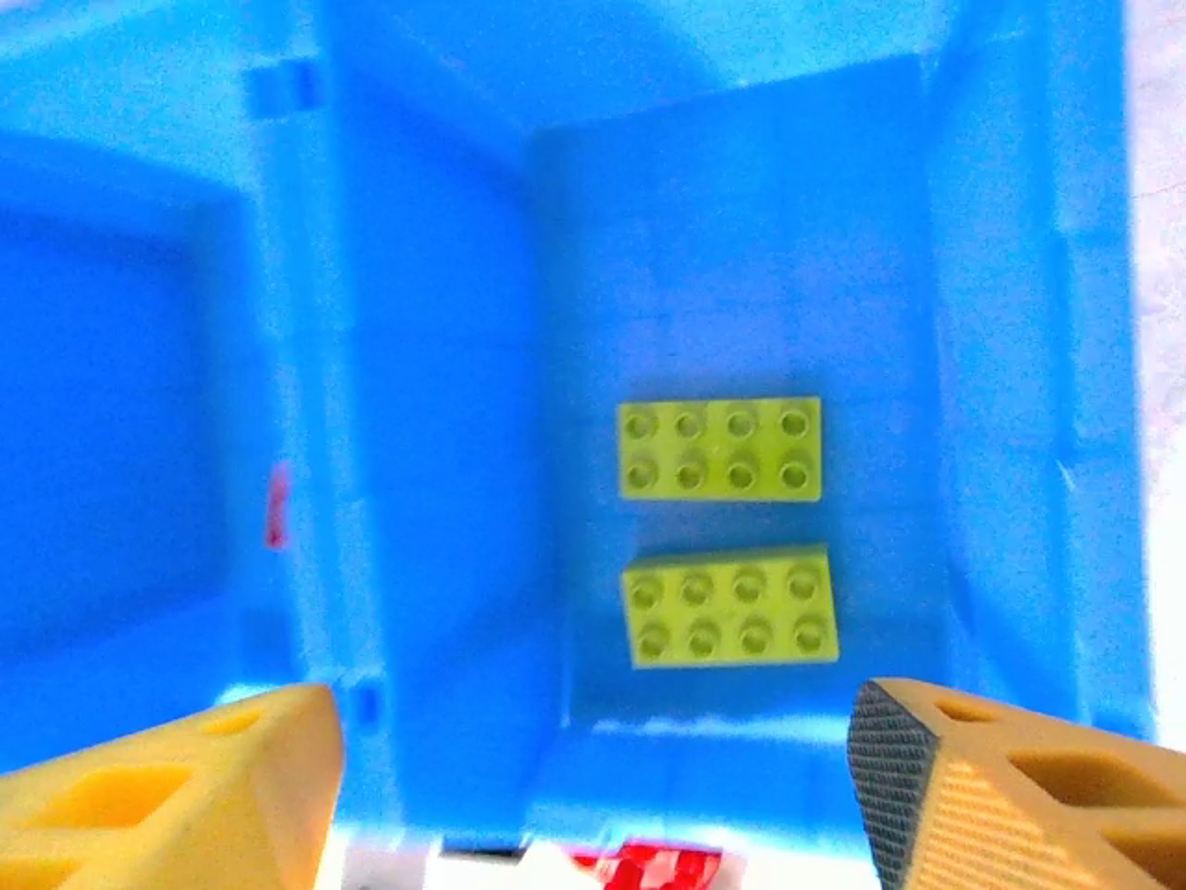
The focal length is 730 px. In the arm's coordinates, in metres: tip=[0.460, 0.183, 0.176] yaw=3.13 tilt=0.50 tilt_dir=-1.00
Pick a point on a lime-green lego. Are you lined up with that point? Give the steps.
Lime-green lego: pixel (747, 607)
Going straight down, the gripper lands at: (731, 532)
Error right in the picture ≈ 0.007 m
Error up in the picture ≈ -0.019 m
Picture right, in the arm's axes = (cos(yaw), sin(yaw)) = (cos(3.13), sin(3.13)) = (-1.000, 0.012)
Picture up, in the arm's axes = (-sin(yaw), cos(yaw)) = (-0.012, -1.000)
Move = error right × picture right + error up × picture up = 0.007 × (-1.000, 0.012) + (-0.019) × (-0.012, -1.000) = (-0.007, 0.019) m
New position = tip + move = (0.460, 0.183) + (-0.007, 0.019) = (0.453, 0.202) m
Distance to move = √((-0.007)² + 0.019²) = 0.02025 m
Lined up (within 0.02 m)? 0.02025 ≥ 0.02, so no
